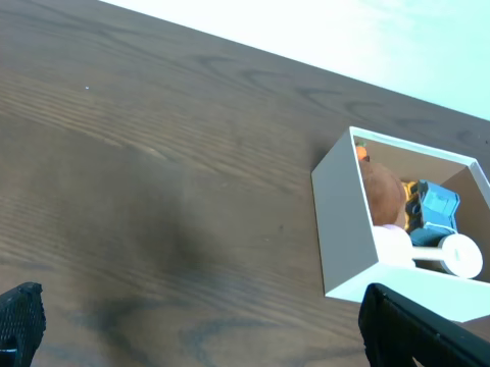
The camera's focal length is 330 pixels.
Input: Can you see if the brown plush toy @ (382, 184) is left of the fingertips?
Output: no
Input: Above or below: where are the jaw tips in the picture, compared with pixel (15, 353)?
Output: above
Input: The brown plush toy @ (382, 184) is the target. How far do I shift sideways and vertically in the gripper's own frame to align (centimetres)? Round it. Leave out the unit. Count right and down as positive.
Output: (21, 9)
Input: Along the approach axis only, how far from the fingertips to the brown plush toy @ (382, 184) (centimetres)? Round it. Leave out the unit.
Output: 27
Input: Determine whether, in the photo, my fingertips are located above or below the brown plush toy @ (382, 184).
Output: below
